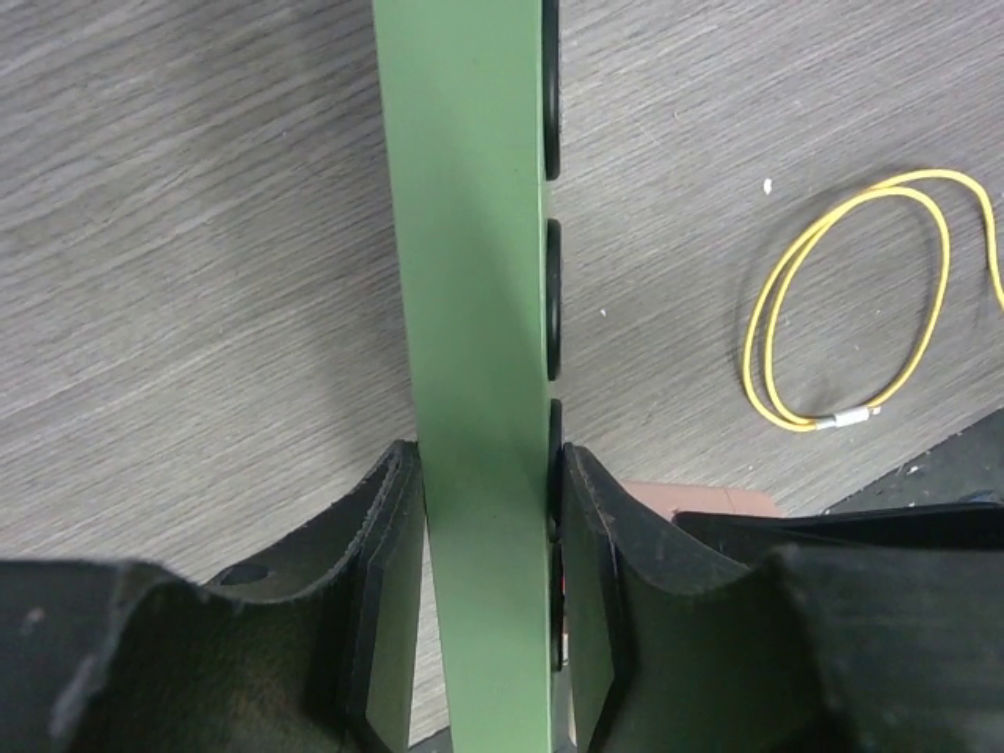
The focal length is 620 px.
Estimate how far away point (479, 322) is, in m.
0.12
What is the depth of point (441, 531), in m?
0.14
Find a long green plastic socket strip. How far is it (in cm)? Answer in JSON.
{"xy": [458, 58], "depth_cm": 10.0}
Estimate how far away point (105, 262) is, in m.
0.17
